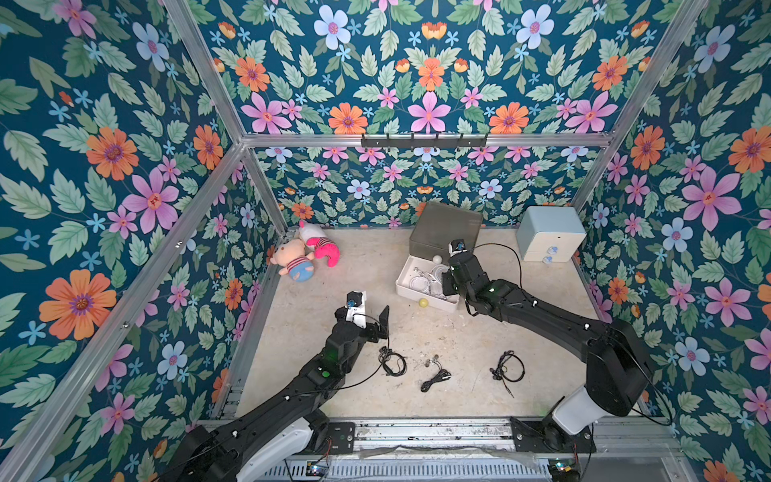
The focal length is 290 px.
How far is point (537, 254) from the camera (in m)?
1.077
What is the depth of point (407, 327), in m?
0.952
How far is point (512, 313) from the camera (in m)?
0.580
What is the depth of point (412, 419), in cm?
79.3
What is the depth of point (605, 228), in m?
1.014
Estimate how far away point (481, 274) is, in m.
0.664
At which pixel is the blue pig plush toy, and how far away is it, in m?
(290, 253), 1.052 m
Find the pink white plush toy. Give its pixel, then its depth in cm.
(315, 237), 106.2 cm
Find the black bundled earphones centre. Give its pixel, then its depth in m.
(443, 374), 0.849 m
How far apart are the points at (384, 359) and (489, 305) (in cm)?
41.7
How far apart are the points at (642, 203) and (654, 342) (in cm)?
39.9
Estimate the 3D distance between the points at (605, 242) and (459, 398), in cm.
73.2
